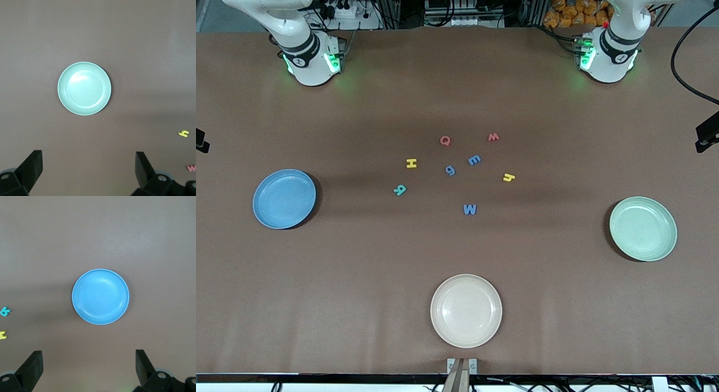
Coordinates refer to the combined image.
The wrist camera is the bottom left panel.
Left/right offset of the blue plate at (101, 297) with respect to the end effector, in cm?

Right 1.8 centimeters.

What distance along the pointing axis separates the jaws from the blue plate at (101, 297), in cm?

40.1 centimeters.

